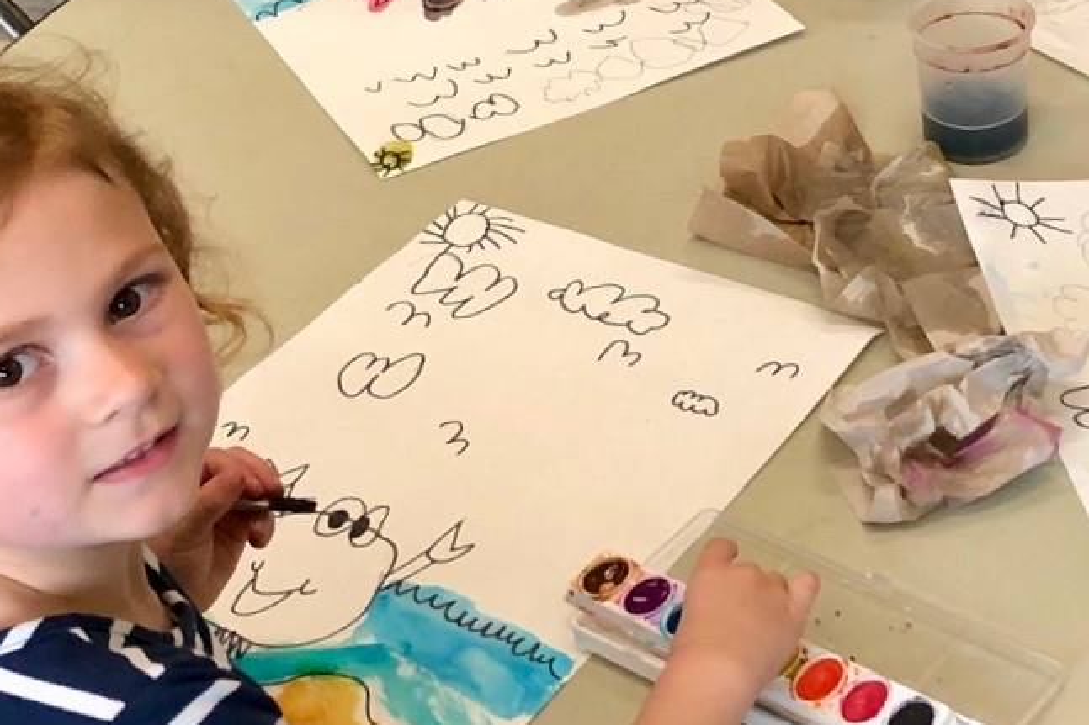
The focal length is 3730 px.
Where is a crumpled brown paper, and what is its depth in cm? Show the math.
Pixel: (854, 224)
Endpoints: (729, 142), (1002, 325)
Size in pixels = sqrt((1002 - 729)^2 + (325 - 142)^2) = 329 px
Real size: about 16.1 cm
Distance from the camera = focal length * real size / size in pixels = 3730 * 16.1 / 329 = 182.5 cm
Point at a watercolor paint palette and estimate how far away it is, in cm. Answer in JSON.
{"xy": [844, 675], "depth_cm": 157.4}
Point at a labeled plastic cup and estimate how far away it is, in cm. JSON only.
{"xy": [975, 69], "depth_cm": 187.9}
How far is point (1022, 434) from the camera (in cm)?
167.8
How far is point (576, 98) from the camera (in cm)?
195.6
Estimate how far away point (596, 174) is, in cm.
189.6
